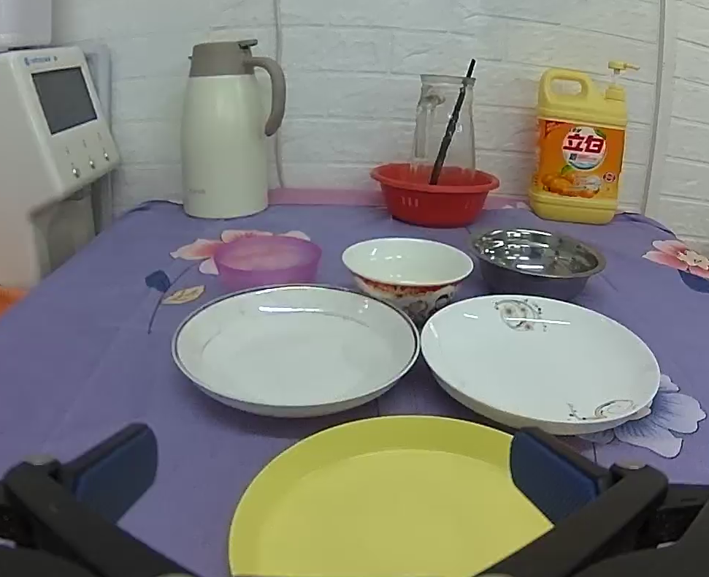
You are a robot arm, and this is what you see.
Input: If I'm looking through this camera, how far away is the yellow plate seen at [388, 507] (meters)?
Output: 0.271
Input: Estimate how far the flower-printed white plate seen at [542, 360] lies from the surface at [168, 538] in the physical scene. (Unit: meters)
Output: 0.297
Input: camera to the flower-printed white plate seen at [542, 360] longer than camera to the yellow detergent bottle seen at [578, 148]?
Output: no
